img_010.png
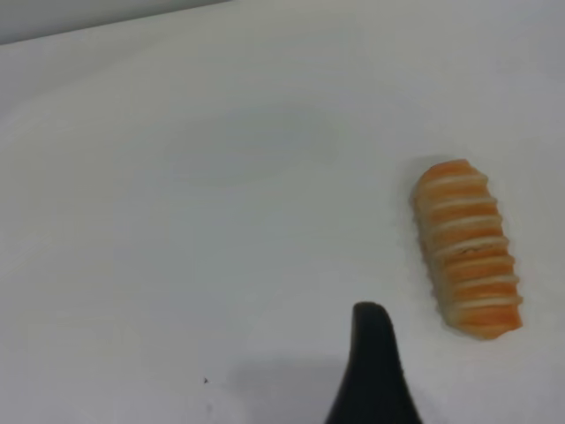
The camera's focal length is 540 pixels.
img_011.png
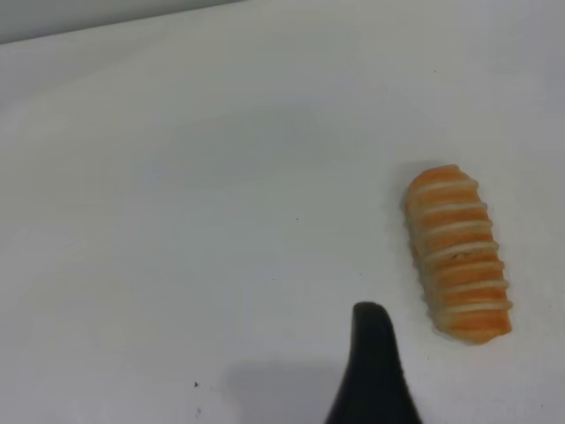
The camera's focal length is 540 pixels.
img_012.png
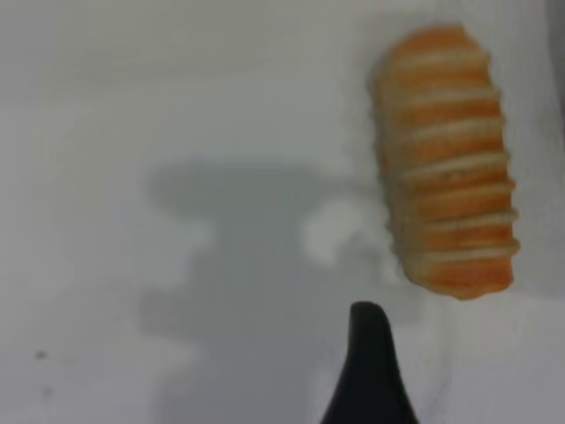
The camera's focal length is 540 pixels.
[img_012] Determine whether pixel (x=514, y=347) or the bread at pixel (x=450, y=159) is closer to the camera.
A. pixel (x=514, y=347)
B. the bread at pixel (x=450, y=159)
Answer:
B.
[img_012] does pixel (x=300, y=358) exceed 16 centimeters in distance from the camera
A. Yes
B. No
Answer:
A.
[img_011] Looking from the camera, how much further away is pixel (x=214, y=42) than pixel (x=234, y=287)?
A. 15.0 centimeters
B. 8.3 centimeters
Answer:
B.
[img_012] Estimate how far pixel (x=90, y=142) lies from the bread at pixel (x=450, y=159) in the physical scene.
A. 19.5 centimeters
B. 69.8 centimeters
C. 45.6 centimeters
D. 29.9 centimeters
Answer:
A.
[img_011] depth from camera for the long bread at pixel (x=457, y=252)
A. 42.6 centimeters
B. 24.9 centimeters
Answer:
A.
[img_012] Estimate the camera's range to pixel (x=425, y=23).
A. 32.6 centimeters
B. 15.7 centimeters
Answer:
A.
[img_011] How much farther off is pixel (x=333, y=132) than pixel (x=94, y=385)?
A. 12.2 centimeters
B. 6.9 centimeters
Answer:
B.
